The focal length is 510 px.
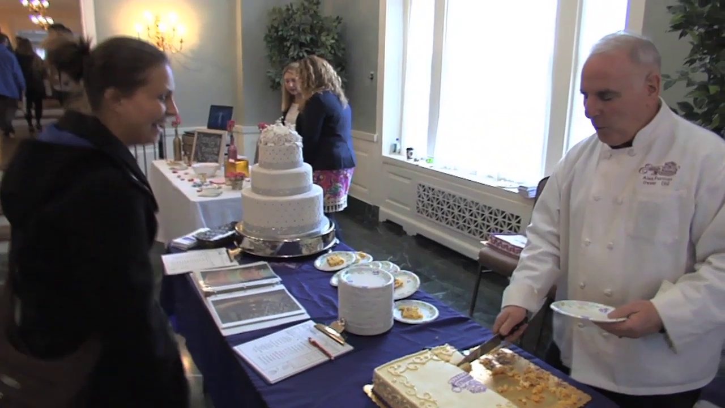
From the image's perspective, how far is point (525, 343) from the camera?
258 centimetres

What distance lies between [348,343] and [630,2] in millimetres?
2414

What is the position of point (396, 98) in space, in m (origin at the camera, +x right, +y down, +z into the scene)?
(0.32, -1.01, 4.88)

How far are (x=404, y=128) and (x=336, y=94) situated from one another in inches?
68.4

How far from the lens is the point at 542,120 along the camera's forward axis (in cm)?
342

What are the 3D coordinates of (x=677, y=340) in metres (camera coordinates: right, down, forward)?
(0.67, 0.29, 1.09)

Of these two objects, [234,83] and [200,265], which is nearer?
[200,265]

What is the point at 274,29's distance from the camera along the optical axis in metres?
5.21

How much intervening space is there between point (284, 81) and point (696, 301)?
117 inches

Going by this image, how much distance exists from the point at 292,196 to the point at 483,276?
2169 millimetres

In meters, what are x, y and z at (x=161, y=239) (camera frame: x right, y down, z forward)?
(-1.52, 0.27, 3.85)

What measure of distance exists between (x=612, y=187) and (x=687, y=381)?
1.56 feet

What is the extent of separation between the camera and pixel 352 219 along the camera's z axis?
518 centimetres

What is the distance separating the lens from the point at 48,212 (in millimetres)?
846

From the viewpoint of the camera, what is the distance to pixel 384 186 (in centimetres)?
498

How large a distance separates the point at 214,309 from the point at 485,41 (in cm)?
306

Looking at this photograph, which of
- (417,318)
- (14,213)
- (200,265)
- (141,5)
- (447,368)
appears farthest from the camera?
(141,5)

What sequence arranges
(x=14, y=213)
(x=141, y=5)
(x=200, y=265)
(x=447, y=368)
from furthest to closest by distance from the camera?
1. (x=141, y=5)
2. (x=200, y=265)
3. (x=447, y=368)
4. (x=14, y=213)

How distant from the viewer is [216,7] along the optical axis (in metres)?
5.50

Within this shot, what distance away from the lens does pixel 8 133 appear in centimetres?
445

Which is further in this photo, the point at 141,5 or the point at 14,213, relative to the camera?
the point at 141,5

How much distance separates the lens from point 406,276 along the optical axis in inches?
67.4

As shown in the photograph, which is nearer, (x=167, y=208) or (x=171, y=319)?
(x=171, y=319)
